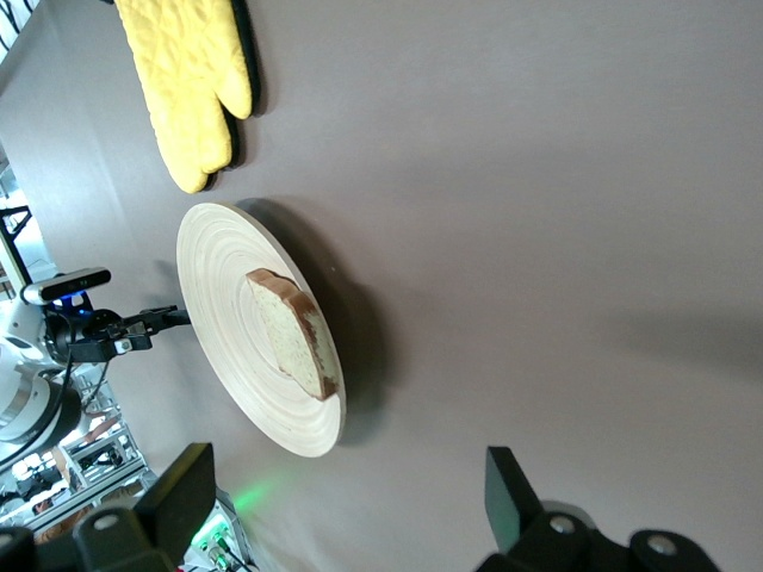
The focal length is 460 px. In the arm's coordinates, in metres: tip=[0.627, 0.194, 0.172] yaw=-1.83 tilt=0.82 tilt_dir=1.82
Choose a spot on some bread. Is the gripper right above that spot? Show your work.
Bread: at (295, 324)
Going straight down, the gripper lands at: (557, 288)
Error right in the picture ≈ -0.178 m
Error up in the picture ≈ -0.069 m
Picture right, in the arm's axes = (cos(yaw), sin(yaw)) = (cos(-1.83), sin(-1.83)) = (-0.256, -0.967)
Picture up, in the arm's axes = (-sin(yaw), cos(yaw)) = (0.967, -0.256)
Move = error right × picture right + error up × picture up = -0.178 × (-0.256, -0.967) + (-0.069) × (0.967, -0.256) = (-0.021, 0.190) m
Goal = tip + move = (0.627, 0.194) + (-0.021, 0.190) = (0.606, 0.384) m
Length of the move = √((-0.021)² + 0.190²) = 0.191 m
Lined up (within 0.02 m)? 0.191 ≥ 0.02, so no
